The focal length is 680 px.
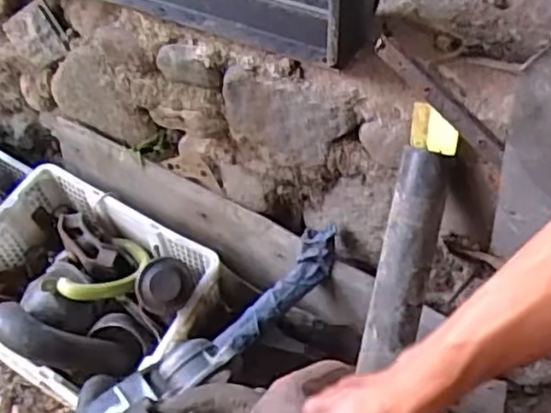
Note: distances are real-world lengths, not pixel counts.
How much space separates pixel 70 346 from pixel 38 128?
1.799 ft

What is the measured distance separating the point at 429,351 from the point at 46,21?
1.136m

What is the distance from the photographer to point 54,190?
1.454m

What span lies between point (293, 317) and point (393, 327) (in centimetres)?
39.7

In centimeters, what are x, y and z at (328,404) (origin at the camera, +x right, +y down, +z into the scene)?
(3.9, 14.3, 50.9)

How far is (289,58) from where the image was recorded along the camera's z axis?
106.9 centimetres

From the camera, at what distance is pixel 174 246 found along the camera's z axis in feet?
4.280

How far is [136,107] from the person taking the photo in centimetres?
128.7

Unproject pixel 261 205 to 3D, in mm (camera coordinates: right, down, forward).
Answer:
(-25, -4, 1257)

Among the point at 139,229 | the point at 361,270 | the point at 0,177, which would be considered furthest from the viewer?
the point at 0,177

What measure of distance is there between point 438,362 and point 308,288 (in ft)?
2.527

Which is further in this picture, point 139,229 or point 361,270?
point 139,229

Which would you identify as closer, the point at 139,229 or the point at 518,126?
the point at 518,126

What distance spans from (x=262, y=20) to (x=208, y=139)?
0.266 m

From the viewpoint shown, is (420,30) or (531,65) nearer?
(531,65)

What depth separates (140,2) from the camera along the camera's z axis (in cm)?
117.5

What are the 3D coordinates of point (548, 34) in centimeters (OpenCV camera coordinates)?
(43.4, -27.2, 104.3)

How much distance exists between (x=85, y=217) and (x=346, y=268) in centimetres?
58.5

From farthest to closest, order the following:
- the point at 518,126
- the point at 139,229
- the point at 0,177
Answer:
the point at 0,177 > the point at 139,229 > the point at 518,126

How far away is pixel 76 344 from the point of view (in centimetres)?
123.8

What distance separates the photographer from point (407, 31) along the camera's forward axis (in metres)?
1.083

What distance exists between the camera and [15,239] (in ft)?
4.710

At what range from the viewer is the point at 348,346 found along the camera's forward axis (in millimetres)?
1370
